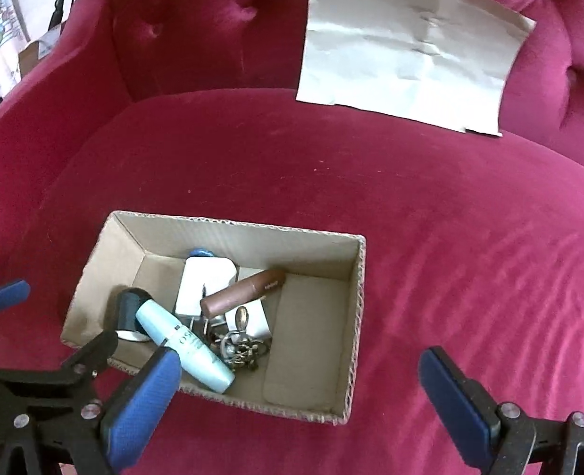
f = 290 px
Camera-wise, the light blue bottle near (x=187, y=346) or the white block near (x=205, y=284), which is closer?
the light blue bottle

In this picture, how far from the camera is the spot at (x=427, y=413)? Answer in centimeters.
The spot at (x=427, y=413) sits about 18 cm away.

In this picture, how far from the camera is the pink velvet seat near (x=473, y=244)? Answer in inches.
10 in.

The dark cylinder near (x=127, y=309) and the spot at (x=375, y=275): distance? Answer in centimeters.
21 cm or so.

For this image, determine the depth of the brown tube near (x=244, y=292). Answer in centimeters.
It's 21 cm away.

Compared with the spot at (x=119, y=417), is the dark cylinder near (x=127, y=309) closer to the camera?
no

